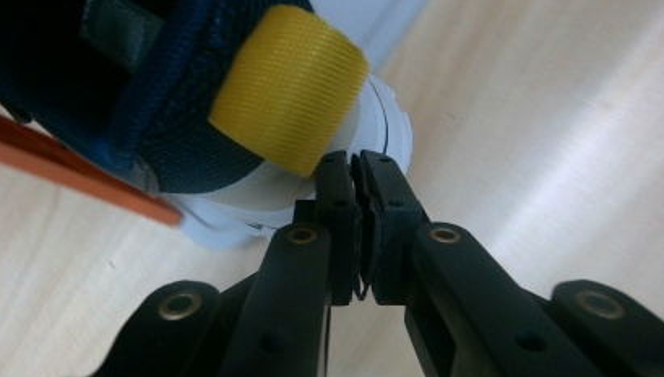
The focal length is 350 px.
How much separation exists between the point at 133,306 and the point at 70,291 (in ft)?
0.121

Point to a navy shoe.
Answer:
[107, 93]

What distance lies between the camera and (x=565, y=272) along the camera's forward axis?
0.148 metres

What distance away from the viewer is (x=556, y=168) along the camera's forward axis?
0.151 meters

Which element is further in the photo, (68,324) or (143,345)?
(68,324)

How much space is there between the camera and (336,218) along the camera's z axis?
0.274ft

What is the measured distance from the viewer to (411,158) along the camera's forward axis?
16.0 centimetres

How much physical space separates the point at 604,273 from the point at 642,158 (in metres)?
0.051

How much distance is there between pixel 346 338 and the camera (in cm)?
15.8

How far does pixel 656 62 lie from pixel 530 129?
5.7 centimetres

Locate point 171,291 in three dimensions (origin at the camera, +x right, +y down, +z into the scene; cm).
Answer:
(-2.9, 1.9, 6.3)

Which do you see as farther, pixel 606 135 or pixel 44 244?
pixel 44 244

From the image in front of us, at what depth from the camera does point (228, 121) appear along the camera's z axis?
9.0 cm

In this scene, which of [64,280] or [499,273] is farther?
[64,280]

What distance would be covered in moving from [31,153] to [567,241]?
0.208 metres

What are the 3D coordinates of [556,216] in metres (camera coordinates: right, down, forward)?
(0.095, 0.012, 0.150)

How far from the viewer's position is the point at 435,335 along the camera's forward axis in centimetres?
7.3

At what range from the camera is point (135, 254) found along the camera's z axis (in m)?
0.176
